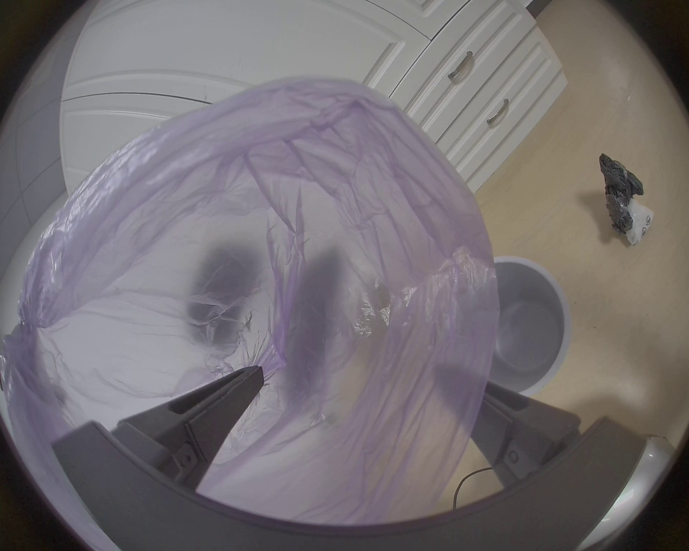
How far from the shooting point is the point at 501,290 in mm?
317

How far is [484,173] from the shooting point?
0.499 m

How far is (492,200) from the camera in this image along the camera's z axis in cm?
49.2

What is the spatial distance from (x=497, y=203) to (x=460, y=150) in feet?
0.681

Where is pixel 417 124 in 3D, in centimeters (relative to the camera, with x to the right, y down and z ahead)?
(19.7, -40.5, 39.1)

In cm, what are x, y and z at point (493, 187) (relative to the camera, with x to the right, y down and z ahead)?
(51.2, -30.3, 49.3)

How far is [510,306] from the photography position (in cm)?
35.8

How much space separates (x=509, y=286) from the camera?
294mm

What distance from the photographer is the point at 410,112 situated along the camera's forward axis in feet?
1.209

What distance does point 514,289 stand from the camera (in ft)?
0.975

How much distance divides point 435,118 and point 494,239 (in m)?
0.388

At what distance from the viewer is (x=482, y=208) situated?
523 millimetres

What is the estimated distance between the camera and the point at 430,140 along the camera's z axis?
0.421m

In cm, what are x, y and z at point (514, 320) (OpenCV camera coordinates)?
(42.6, 11.0, 35.8)
